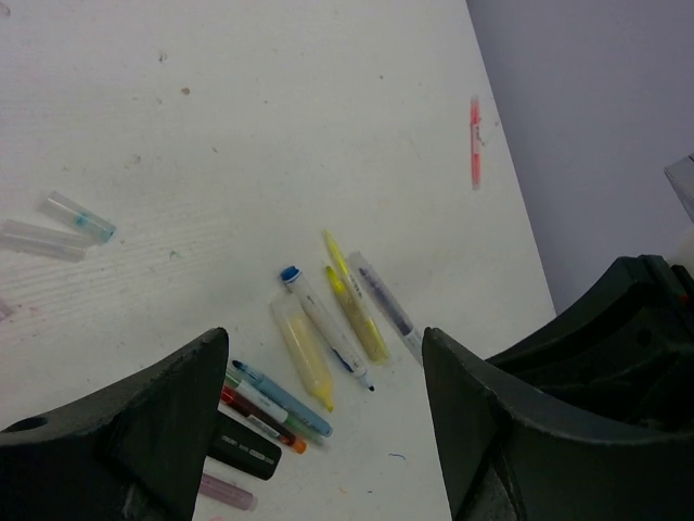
Seen from the camera, the spot at pixel (150, 269) lies at a depth of 0.276 m.
Seen from the camera, the spot at pixel (284, 176) lies at a depth of 0.365 m.
Seen from the camera, the spot at pixel (321, 227) lies at a depth of 0.384 m.
Seen from the camera, the spot at pixel (427, 485) lies at a depth of 0.424 m.
Seen from the camera, the spot at pixel (245, 404) lies at a depth of 0.298 m.
